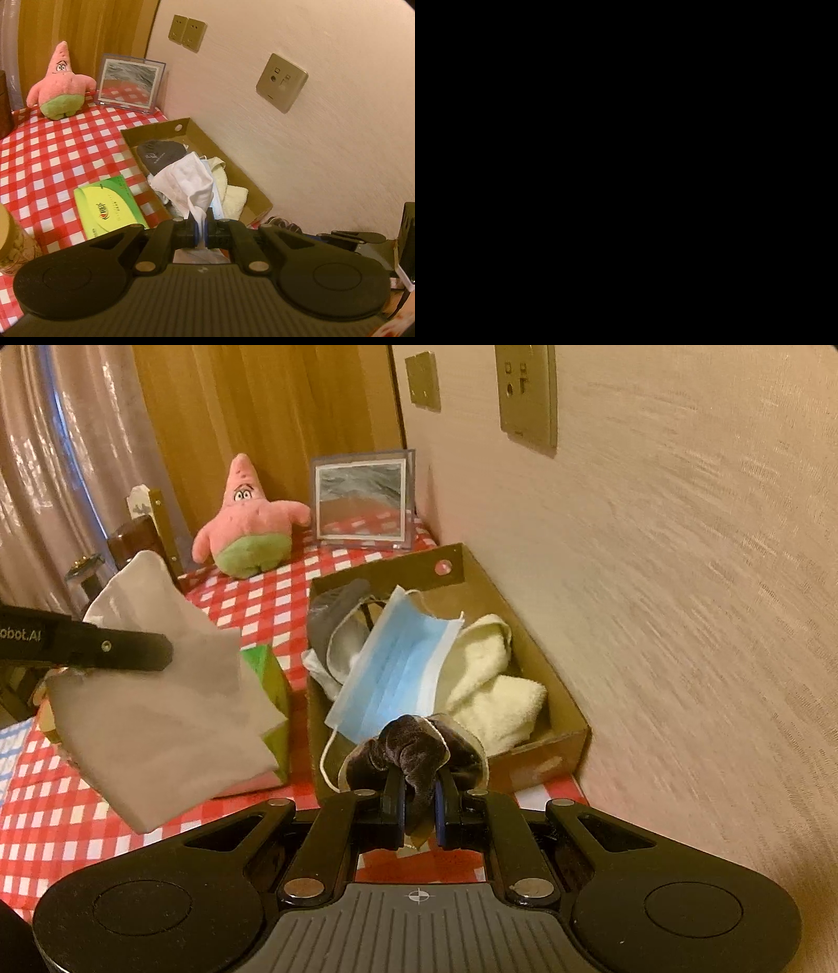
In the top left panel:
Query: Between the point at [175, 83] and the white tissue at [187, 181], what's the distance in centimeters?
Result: 51.1 cm
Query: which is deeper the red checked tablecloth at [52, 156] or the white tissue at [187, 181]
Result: the red checked tablecloth
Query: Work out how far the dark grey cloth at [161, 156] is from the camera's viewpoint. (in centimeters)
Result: 35.4 cm
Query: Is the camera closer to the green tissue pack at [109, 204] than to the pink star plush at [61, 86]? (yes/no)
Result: yes
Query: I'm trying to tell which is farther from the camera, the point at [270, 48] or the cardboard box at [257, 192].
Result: the cardboard box at [257, 192]
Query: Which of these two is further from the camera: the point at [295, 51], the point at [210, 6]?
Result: the point at [210, 6]
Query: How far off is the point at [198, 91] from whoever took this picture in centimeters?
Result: 50.1 cm
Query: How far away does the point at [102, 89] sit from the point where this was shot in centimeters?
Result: 54.8 cm
